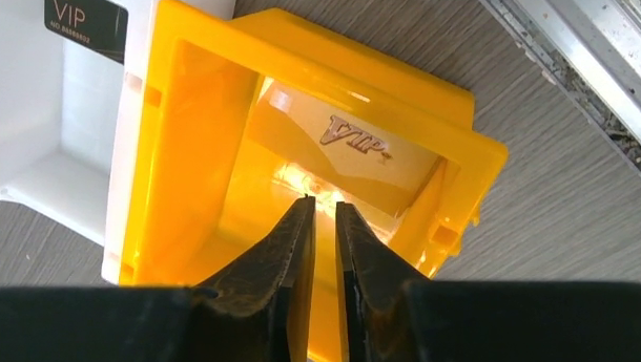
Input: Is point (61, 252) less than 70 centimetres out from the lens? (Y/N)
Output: Y
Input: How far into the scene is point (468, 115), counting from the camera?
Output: roughly 17.9 centimetres
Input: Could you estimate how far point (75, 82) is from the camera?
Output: roughly 27.3 centimetres
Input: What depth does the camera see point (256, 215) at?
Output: roughly 27.2 centimetres
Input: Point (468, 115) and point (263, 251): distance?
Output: roughly 11.5 centimetres
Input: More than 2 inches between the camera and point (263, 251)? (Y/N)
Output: Y
